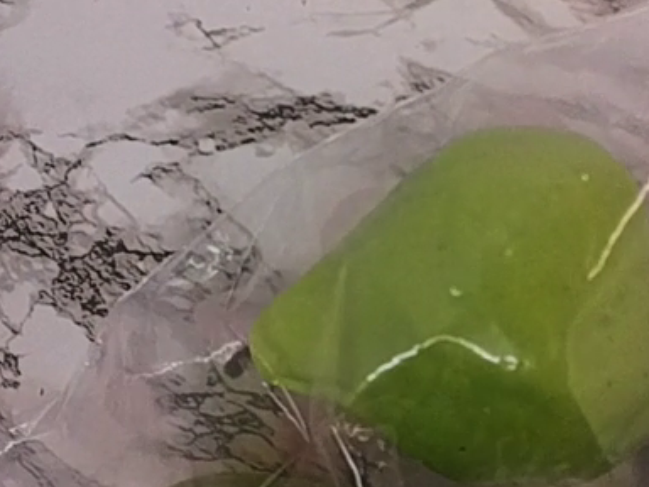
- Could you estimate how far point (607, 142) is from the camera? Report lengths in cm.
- 14.8 centimetres
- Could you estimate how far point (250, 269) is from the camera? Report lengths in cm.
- 16.2 centimetres
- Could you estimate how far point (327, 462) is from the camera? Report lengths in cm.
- 13.9 centimetres
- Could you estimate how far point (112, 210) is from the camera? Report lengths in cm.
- 17.7 centimetres
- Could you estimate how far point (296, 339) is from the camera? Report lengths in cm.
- 11.1 centimetres
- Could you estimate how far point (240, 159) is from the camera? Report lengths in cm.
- 17.1 centimetres
